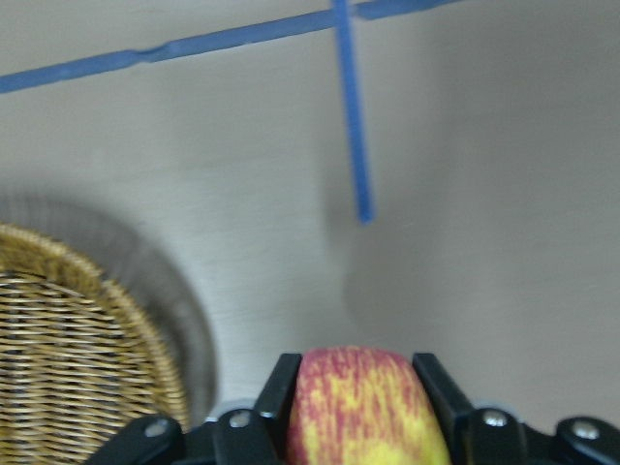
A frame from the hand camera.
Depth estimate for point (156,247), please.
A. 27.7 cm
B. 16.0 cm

A

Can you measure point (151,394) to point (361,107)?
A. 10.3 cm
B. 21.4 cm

B

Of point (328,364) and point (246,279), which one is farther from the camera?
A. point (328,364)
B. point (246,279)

B

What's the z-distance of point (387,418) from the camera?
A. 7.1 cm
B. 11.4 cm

B

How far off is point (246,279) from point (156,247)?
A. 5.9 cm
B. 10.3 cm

A

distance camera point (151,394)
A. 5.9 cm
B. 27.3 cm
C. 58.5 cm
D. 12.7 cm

B

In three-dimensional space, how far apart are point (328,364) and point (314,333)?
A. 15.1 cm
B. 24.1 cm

A

